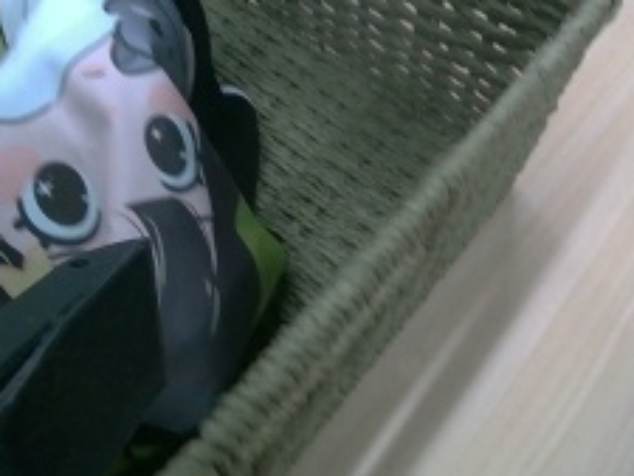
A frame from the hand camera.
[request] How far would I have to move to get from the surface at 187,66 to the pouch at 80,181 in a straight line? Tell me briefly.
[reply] roughly 7.2 cm
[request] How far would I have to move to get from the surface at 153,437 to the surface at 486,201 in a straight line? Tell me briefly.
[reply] roughly 14.3 cm
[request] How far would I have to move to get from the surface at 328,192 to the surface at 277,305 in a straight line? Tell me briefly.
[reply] roughly 5.6 cm
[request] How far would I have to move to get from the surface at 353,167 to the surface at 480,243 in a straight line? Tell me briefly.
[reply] roughly 6.6 cm
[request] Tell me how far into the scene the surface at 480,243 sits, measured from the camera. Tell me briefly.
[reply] 26.5 cm, roughly.
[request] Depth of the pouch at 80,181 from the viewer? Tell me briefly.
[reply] Somewhere near 18.9 cm.
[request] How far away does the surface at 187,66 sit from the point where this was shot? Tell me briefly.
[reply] 23.7 cm, roughly.
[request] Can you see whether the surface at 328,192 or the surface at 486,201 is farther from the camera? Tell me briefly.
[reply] The surface at 328,192 is the more distant one.
